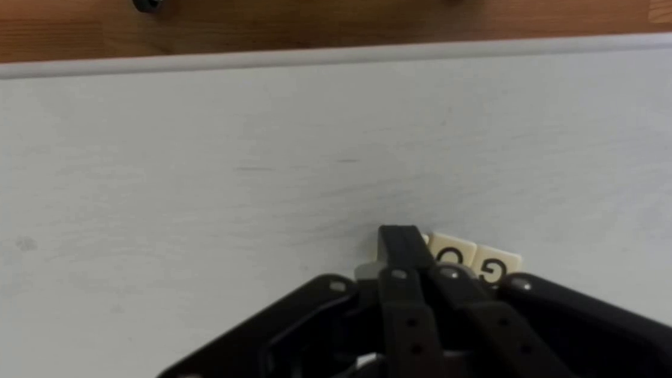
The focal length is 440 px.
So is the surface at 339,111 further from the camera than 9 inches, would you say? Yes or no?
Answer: No
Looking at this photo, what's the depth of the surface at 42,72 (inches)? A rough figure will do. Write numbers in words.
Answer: Seven inches
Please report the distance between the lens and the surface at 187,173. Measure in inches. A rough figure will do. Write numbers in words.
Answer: Seven inches
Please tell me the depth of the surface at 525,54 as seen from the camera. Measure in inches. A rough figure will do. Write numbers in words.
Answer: Seven inches
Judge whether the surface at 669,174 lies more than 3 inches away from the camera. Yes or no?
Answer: Yes
